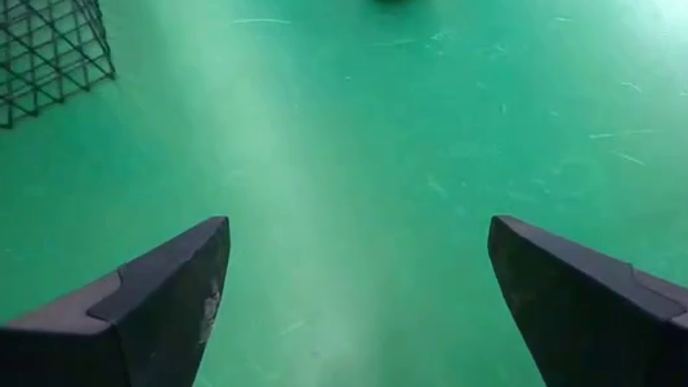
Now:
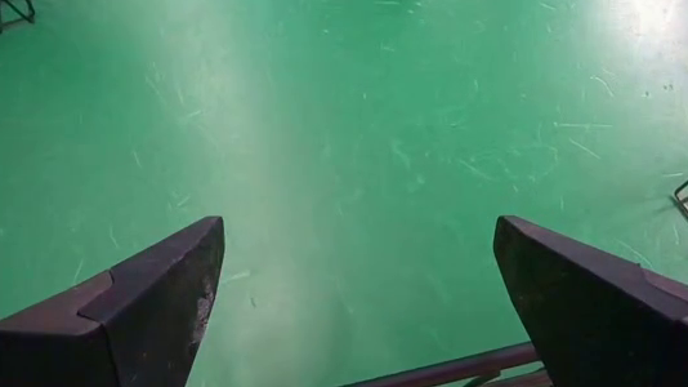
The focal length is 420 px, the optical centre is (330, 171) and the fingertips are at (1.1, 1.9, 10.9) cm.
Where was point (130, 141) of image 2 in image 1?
[187, 194]
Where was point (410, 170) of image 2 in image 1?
[448, 202]
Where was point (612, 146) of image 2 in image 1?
[658, 151]
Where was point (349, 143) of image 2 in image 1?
[385, 182]
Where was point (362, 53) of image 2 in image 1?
[386, 93]
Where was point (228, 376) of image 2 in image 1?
out of view
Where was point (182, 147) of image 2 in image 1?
[230, 200]
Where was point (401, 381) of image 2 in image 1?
out of view
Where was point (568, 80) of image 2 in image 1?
[597, 90]
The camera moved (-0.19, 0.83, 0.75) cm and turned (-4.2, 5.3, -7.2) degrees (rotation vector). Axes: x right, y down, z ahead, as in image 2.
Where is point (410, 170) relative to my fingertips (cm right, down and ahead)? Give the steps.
In image 1: (448, 202)
Lens distortion: small
With the camera's turn undone = (448, 202) rotated by (4.2, -5.3, 7.2) degrees = (404, 183)
Shift in y = 183 − 170 = 13 px
Pixels from centre = 183 − 171 = 12 px
Depth = (focal length × move down − pixels from centre × move ahead) / shift = (420 × 0.83 − 12 × 0.75) / 13 = (348.6 − 9) / 13 = 339.6 / 13 = 26.1 cm
Right of the camera = (x − centre x) × depth / focal length = (410 − 330) × 26.1 / 420 = 5.0 cm
Down from the camera = (y − centre y) × depth / focal length = (170 − 171) × 26.1 / 420 = -0.1 cm
Offset = (right, down, depth) − fingertips = (5.0, -0.1, 26.1) − (1.1, 1.9, 10.9) = (3.9, -2.0, 15.2) cm
Between the fingers? no
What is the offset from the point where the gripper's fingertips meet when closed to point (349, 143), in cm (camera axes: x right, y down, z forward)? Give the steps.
In image 1: (385, 182)
Lens distortion: small
With the camera's turn undone = (385, 182) rotated by (4.2, -5.3, 7.2) degrees = (346, 156)
Shift in y = 156 − 143 = 13 px
Pixels from centre = 156 − 171 = -15 px
Depth = (focal length × move down − pixels from centre × move ahead) / shift = (420 × 0.83 − (-15) × 0.75) / 13 = (348.6 − (-11.25)) / 13 = 359.85 / 13 = 27.7 cm
Right of the camera = (x − centre x) × depth / focal length = (349 − 330) × 27.7 / 420 = 1.3 cm
Down from the camera = (y − centre y) × depth / focal length = (143 − 171) × 27.7 / 420 = -1.8 cm
Offset = (right, down, depth) − fingertips = (1.3, -1.8, 27.7) − (1.1, 1.9, 10.9) = (0.2, -3.7, 16.8) cm
Between the fingers? no
